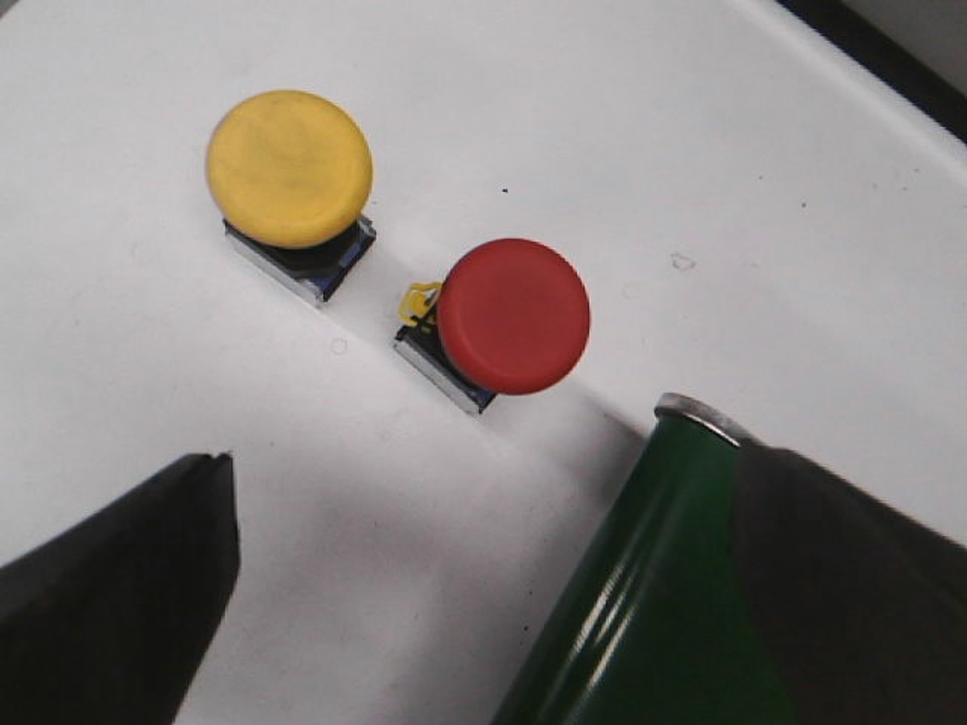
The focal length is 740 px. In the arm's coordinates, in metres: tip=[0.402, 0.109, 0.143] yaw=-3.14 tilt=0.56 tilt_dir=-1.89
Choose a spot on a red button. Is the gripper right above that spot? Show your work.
Red button: at (511, 308)
Where the gripper would land: (392, 496)
Error right in the image ≈ 0.018 m
Error up in the image ≈ 0.049 m
Image right, in the arm's axes = (cos(yaw), sin(yaw)) = (cos(-3.14), sin(-3.14)) = (-1.000, -0.002)
Image up, in the arm's axes = (-sin(yaw), cos(yaw)) = (0.002, -1.000)
Move = error right × image right + error up × image up = 0.018 × (-1.000, -0.002) + 0.049 × (0.002, -1.000) = (-0.018, -0.049) m
Goal = tip + move = (0.402, 0.109) + (-0.018, -0.049) = (0.384, 0.060) m
Length of the move = √((-0.018)² + (-0.049)²) = 0.052 m
Lined up (within 0.02 m)? 0.052 ≥ 0.02, so no
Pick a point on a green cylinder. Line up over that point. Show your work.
Green cylinder: at (650, 641)
Where the gripper would land: (392, 496)
Error right in the image ≈ 0.055 m
Error up in the image ≈ -0.028 m
Image right, in the arm's axes = (cos(yaw), sin(yaw)) = (cos(-3.14), sin(-3.14)) = (-1.000, -0.002)
Image up, in the arm's axes = (-sin(yaw), cos(yaw)) = (0.002, -1.000)
Move = error right × image right + error up × image up = 0.055 × (-1.000, -0.002) + (-0.028) × (0.002, -1.000) = (-0.055, 0.028) m
Goal = tip + move = (0.402, 0.109) + (-0.055, 0.028) = (0.347, 0.137) m
Length of the move = √((-0.055)² + 0.028²) = 0.062 m
Lined up before the move (within 0.02 m)? 0.062 ≥ 0.02, so no
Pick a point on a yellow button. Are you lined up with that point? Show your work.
Yellow button: at (290, 165)
Where the gripper would land: (392, 496)
Error right in the image ≈ -0.036 m
Error up in the image ≈ 0.080 m
Image right, in the arm's axes = (cos(yaw), sin(yaw)) = (cos(-3.14), sin(-3.14)) = (-1.000, -0.002)
Image up, in the arm's axes = (-sin(yaw), cos(yaw)) = (0.002, -1.000)
Move = error right × image right + error up × image up = -0.036 × (-1.000, -0.002) + 0.080 × (0.002, -1.000) = (0.036, -0.080) m
Goal = tip + move = (0.402, 0.109) + (0.036, -0.080) = (0.438, 0.029) m
Length of the move = √(0.036² + (-0.080)²) = 0.088 m
Lined up (within 0.02 m)? 0.088 ≥ 0.02, so no
